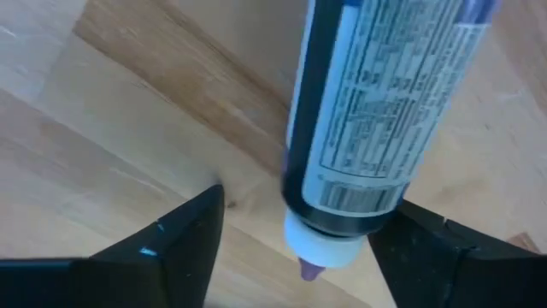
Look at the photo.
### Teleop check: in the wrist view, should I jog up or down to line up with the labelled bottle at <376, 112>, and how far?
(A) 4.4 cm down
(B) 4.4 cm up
(B)

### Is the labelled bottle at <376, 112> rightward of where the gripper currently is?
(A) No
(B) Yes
(B)

